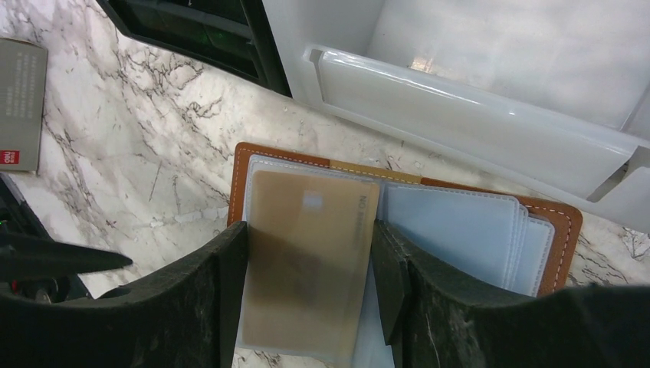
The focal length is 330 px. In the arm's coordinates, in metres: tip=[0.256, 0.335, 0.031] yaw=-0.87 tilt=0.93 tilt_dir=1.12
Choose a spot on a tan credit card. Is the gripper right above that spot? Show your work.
Tan credit card: pixel (312, 211)
Spot straight below the gripper: (312, 227)
Gap right in the picture ≈ 0.003 m
Gap up in the picture ≈ 0.008 m
Picture right, in the arm's axes = (cos(yaw), sin(yaw)) = (cos(-0.87), sin(-0.87)) = (0.645, -0.764)
Picture up, in the arm's axes = (-sin(yaw), cos(yaw)) = (0.764, 0.645)
Move = gap right × picture right + gap up × picture up = 0.003 × (0.645, -0.764) + 0.008 × (0.764, 0.645) = (0.008, 0.003) m
Target = tip + move = (0.256, 0.335) + (0.008, 0.003) = (0.264, 0.338) m
Distance to move = √(0.008² + 0.003²) = 0.009 m
Lined up (within 0.02 m)? 0.009 < 0.02, so yes
